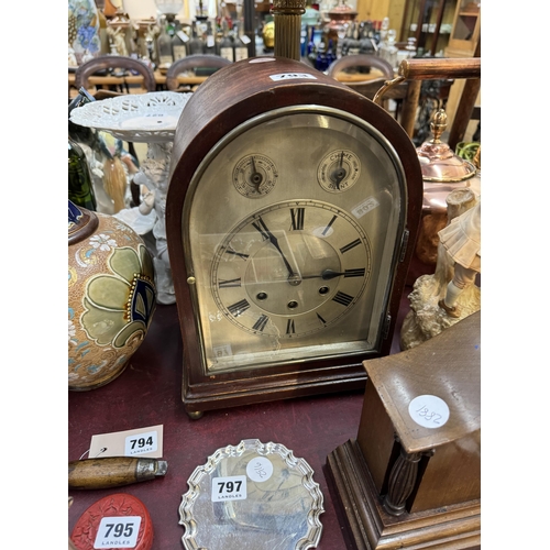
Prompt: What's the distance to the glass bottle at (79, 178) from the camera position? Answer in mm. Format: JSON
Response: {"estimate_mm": 909}

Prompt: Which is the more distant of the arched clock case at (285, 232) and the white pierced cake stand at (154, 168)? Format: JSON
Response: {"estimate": "white pierced cake stand"}

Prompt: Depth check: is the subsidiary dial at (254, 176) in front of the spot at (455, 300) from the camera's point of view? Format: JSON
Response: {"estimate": true}

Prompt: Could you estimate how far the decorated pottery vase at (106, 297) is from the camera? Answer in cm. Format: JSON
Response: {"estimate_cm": 69}

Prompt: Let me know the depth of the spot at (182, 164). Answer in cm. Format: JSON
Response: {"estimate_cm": 59}

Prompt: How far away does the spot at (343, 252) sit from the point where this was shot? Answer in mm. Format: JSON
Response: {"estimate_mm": 693}

